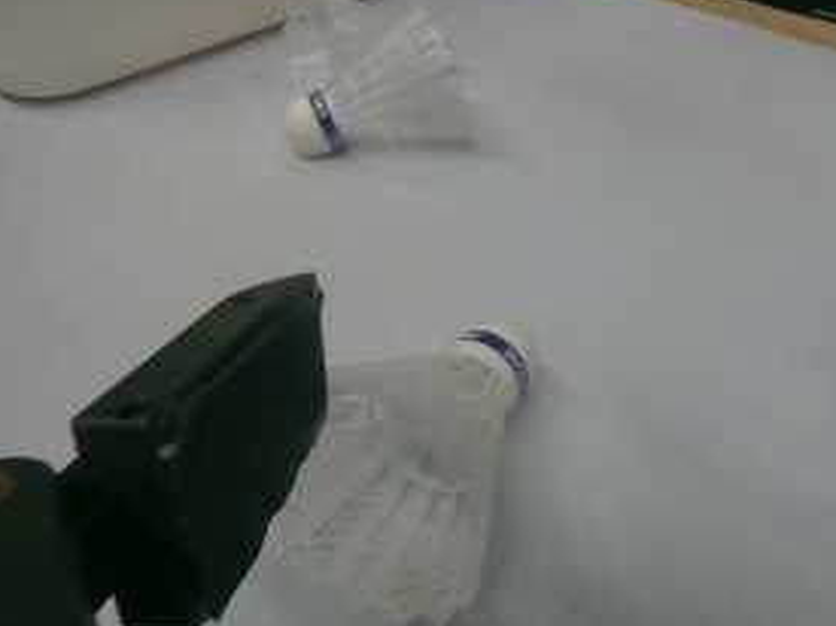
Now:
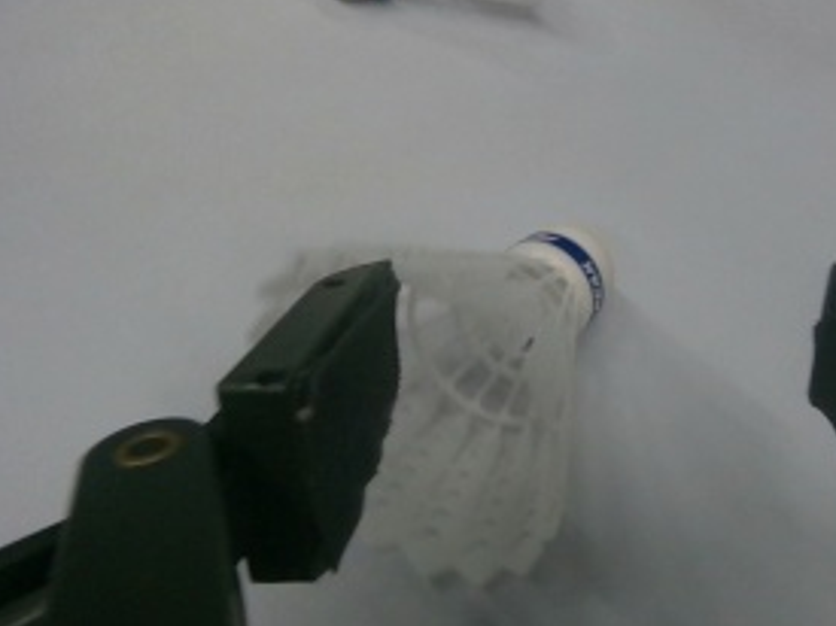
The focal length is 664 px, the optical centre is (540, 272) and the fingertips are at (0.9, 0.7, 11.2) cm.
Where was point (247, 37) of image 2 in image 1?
[231, 201]
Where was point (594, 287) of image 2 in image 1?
[516, 369]
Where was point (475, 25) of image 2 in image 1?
[421, 161]
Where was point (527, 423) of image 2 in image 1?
[454, 490]
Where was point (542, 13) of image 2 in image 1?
[477, 142]
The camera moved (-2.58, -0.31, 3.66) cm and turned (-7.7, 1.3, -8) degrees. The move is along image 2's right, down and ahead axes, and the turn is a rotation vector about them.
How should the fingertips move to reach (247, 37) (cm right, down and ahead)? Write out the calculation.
Same point in image 1: (231, 201)
Lens distortion: small
With the camera's turn undone = (231, 201) rotated by (7.7, -1.3, 8) degrees = (223, 62)
Shift in y = 62 - 37 = 25 px
Pixels from centre = 62 - 272 = -210 px
Depth = (focal length * move down - pixels from centre * move ahead) / shift = (664 * (-0.31) - (-210) * 3.66) / 25 = (-205.84 - (-768.6)) / 25 = 562.76 / 25 = 22.5 cm
Right of the camera = (x - centre x) * depth / focal length = (247 - 540) * 22.5 / 664 = -9.9 cm
Down from the camera = (y - centre y) * depth / focal length = (37 - 272) * 22.5 / 664 = -8.0 cm
Offset = (right, down, depth) - fingertips = (-9.9, -8.0, 22.5) - (0.9, 0.7, 11.2) = (-10.8, -8.7, 11.3) cm
Between the fingers? no
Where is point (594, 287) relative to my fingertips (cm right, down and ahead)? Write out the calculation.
Same point in image 1: (516, 369)
Lens distortion: small
With the camera's turn undone = (516, 369) rotated by (7.7, -1.3, 8) degrees = (494, 274)
Shift in x = 494 - 594 = -100 px
Pixels from centre = 494 - 540 = -46 px
Depth = (focal length * move right - pixels from centre * move ahead) / shift = (664 * (-2.58) - (-46) * 3.66) / (-100) = (-1713.12 - (-168.36)) / (-100) = -1544.76 / (-100) = 15.4 cm
Right of the camera = (x - centre x) * depth / focal length = (594 - 540) * 15.4 / 664 = 1.3 cm
Down from the camera = (y - centre y) * depth / focal length = (287 - 272) * 15.4 / 664 = 0.3 cm
Offset = (right, down, depth) - fingertips = (1.3, 0.3, 15.4) - (0.9, 0.7, 11.2) = (0.4, -0.4, 4.2) cm
Between the fingers? no
